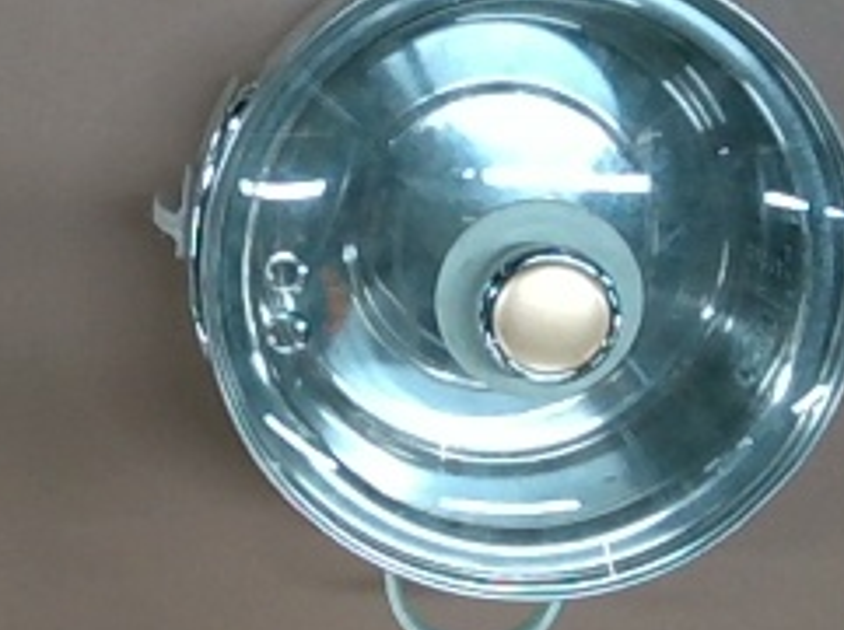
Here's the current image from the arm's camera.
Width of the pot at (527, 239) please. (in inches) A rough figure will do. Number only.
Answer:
9
